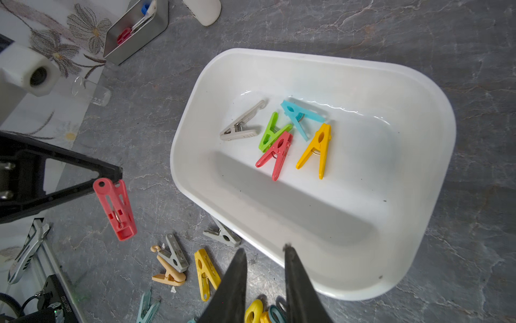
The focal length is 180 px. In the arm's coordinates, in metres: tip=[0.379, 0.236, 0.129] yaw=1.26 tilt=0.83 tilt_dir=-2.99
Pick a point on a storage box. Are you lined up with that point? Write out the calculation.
Storage box: pixel (307, 224)
Where the gripper would land, going straight down: (308, 235)
Error right in the image ≈ -0.002 m
Error up in the image ≈ 0.011 m
Image right, in the arm's axes = (cos(yaw), sin(yaw)) = (cos(1.26), sin(1.26)) = (0.306, 0.952)
Image up, in the arm's axes = (-sin(yaw), cos(yaw)) = (-0.952, 0.306)
Move = error right × image right + error up × image up = -0.002 × (0.306, 0.952) + 0.011 × (-0.952, 0.306) = (-0.011, 0.001) m
Goal = tip + move = (0.379, 0.236) + (-0.011, 0.001) = (0.368, 0.237) m
Length of the move = √((-0.011)² + 0.001²) = 0.011 m
Lined up (within 0.02 m)? 0.011 < 0.02, so yes
